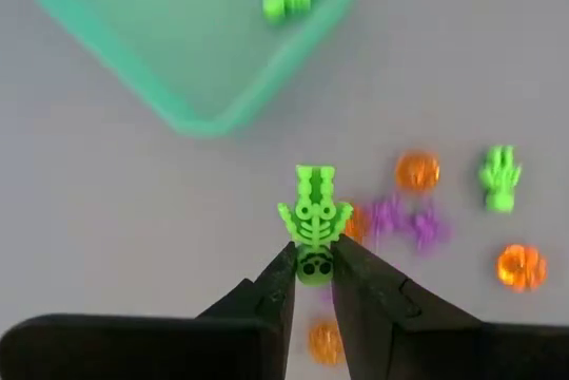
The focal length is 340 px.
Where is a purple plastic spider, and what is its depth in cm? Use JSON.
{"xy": [428, 226], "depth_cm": 19.7}
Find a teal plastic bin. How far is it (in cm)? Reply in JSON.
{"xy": [196, 52], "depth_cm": 20.1}
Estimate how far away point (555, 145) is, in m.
0.193
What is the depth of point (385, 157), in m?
0.197
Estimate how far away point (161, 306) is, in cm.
20.6
